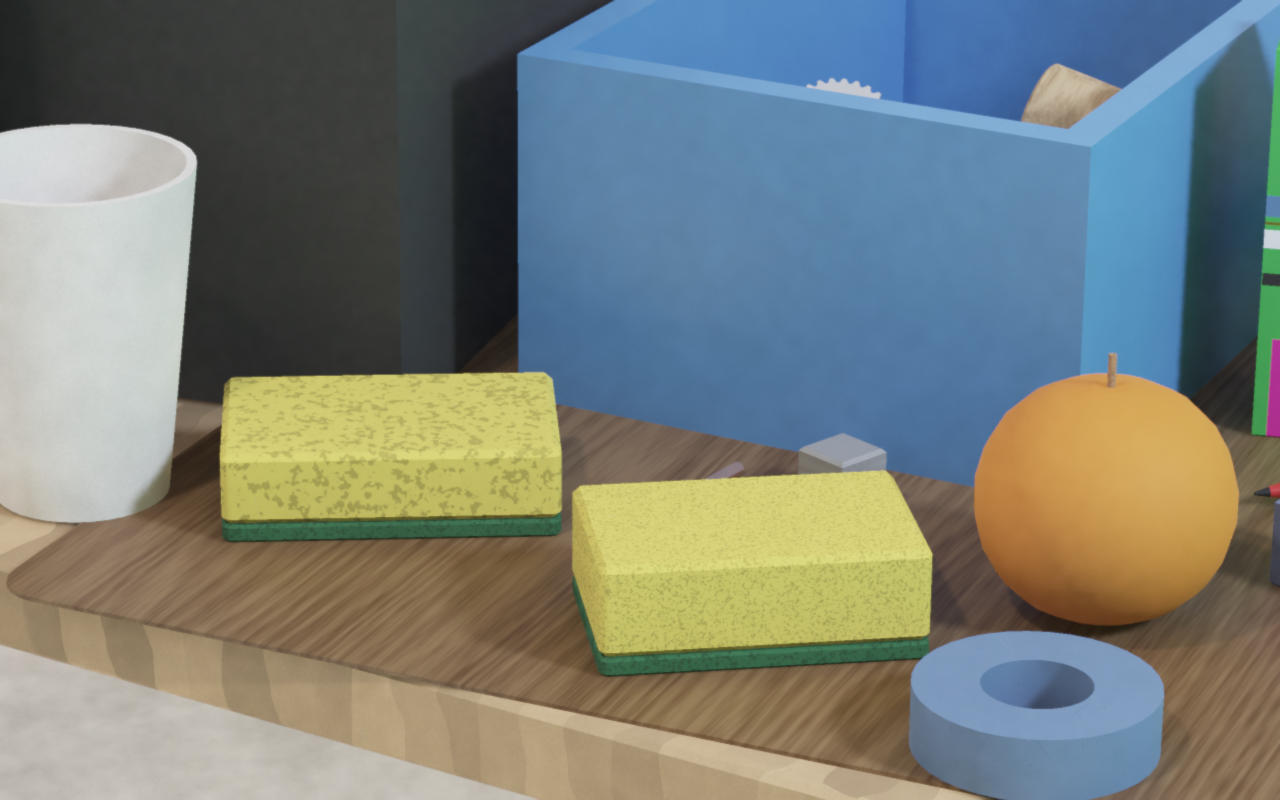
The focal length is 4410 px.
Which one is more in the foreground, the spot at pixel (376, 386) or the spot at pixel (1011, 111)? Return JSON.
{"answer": "spot at pixel (376, 386)"}
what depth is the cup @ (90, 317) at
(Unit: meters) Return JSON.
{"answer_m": 1.35}
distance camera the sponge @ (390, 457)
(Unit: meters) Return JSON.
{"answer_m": 1.36}
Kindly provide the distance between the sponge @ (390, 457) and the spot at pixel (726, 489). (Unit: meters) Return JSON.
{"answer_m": 0.11}
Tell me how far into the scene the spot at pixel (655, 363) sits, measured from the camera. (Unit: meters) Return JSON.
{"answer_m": 1.45}
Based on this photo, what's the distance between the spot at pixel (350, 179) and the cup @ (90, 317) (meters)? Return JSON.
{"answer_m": 0.12}
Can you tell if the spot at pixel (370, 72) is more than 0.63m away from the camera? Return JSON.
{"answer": true}
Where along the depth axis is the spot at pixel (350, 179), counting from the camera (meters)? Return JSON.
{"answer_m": 1.43}
